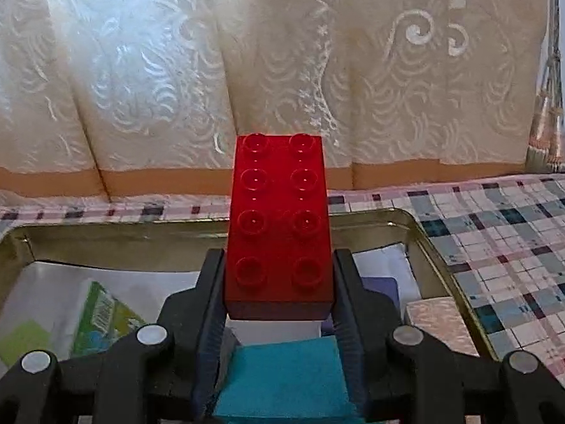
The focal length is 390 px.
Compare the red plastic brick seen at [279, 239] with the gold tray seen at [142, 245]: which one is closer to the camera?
The red plastic brick.
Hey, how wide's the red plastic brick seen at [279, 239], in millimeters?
29 mm.
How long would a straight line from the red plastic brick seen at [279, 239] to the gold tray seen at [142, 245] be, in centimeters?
17.4 cm.
